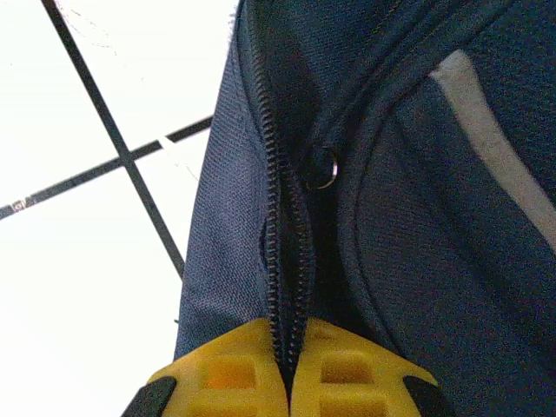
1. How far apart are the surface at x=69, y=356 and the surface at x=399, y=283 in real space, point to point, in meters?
about 0.120m
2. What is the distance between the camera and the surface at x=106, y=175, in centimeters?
about 12.5cm
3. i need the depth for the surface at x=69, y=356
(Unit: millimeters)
about 124mm
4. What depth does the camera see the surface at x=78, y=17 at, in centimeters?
about 12.3cm
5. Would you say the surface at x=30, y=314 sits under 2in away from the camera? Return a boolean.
false
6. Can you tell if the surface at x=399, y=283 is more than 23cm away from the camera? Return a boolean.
false
